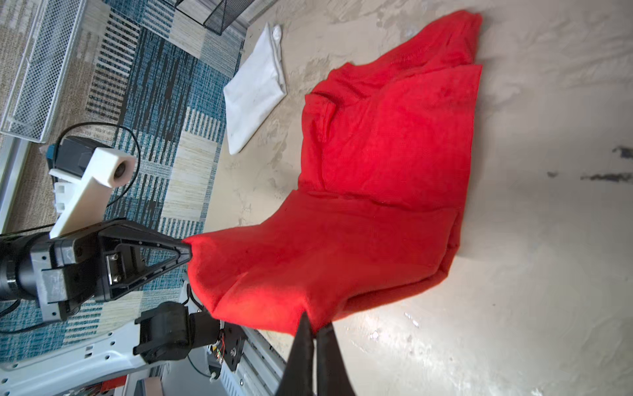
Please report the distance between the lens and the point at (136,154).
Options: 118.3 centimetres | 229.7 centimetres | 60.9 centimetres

60.9 centimetres

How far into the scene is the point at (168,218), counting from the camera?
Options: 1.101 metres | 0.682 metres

0.682 metres

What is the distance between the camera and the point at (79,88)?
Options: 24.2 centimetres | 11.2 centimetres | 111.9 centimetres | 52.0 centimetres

52.0 centimetres

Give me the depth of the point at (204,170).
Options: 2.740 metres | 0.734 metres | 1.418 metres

0.734 metres

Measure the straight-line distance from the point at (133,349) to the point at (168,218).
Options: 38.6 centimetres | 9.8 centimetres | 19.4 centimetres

38.6 centimetres

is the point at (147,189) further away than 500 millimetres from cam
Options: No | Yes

Yes

